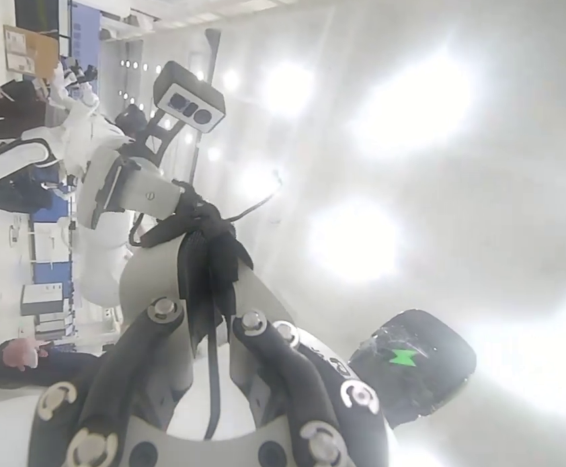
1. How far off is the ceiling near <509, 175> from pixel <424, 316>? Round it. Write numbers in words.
Three hundred eighty-four centimetres.
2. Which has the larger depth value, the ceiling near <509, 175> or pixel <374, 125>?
Pixel <374, 125>.
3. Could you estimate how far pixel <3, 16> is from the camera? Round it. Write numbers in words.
One hundred thirty-five centimetres.
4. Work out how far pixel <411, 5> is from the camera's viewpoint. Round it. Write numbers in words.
Four hundred thirty-seven centimetres.
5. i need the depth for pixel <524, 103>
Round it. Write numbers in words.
Three hundred eighty-two centimetres.
